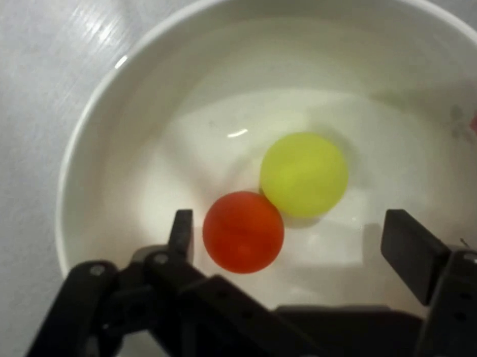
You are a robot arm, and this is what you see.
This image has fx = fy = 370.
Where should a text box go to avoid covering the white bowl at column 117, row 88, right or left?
Right

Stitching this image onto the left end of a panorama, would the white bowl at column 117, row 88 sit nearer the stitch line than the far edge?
No

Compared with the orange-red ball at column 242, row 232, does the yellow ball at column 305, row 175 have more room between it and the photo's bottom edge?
Yes

